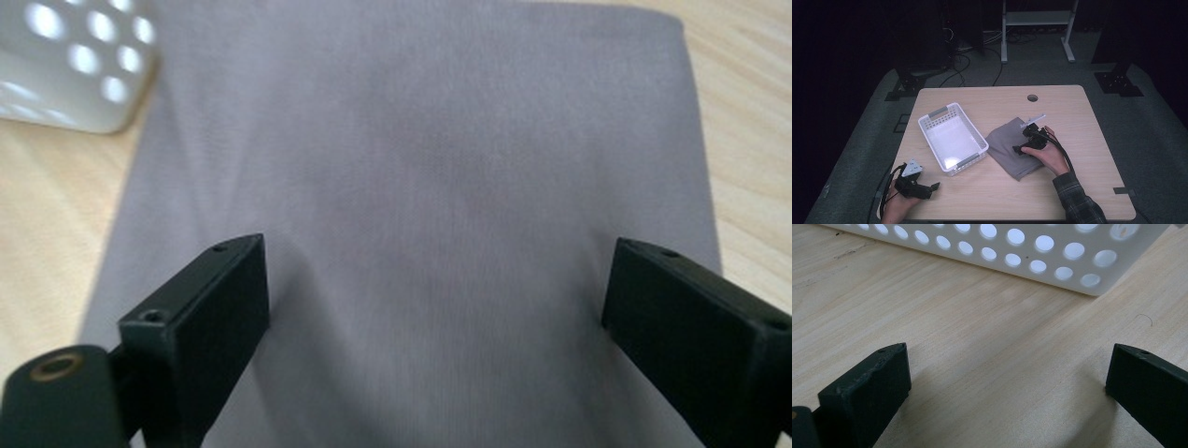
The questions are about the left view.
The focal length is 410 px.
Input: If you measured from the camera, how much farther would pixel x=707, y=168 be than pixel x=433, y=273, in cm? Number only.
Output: 2.3
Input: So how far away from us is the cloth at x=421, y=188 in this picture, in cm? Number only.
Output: 13.9
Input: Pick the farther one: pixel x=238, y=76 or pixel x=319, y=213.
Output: pixel x=238, y=76
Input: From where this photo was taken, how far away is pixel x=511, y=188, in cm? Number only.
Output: 13.7
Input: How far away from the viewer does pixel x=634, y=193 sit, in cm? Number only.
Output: 13.8
